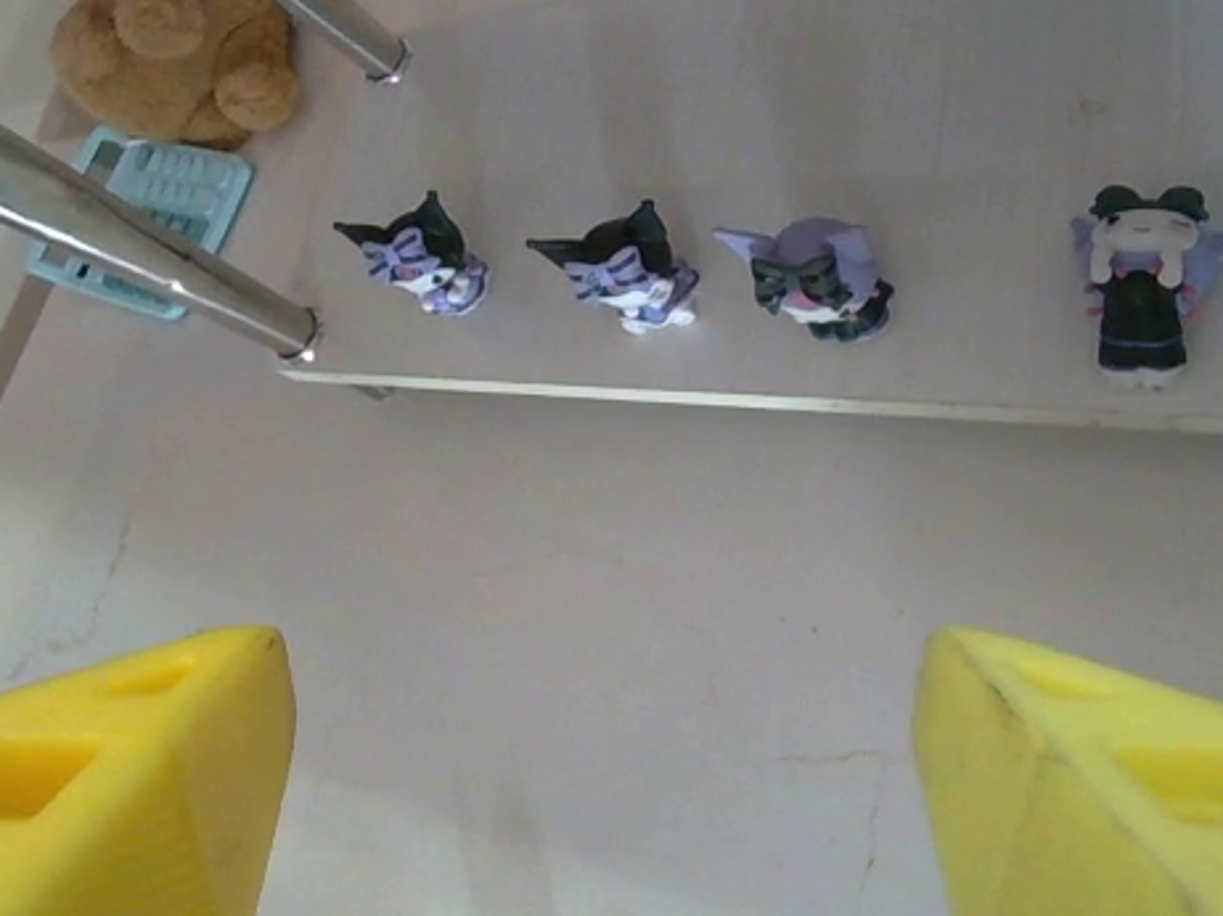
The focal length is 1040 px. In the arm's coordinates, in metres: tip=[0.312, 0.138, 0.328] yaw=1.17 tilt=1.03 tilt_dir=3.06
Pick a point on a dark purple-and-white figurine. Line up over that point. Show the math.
Dark purple-and-white figurine: at (422, 255)
Going straight down, the gripper lands at: (1054, 803)
Gap right in the picture ~ -0.189 m
Gap up in the picture ~ 0.201 m
Picture right, in the arm's axes = (cos(yaw), sin(yaw)) = (cos(1.17), sin(1.17)) = (0.390, 0.921)
Picture up, in the arm's axes = (-sin(yaw), cos(yaw)) = (-0.921, 0.390)
Move = gap right * picture right + gap up * picture up = -0.189 * (0.390, 0.921) + 0.201 * (-0.921, 0.390) = (-0.259, -0.096) m
New position = tip + move = (0.312, 0.138) + (-0.259, -0.096) = (0.053, 0.042) m
Distance to move = sqrt((-0.259)**2 + (-0.096)**2) = 0.276 m
Lined up to begin with (within 0.02 m)? 0.276 >= 0.02, so no
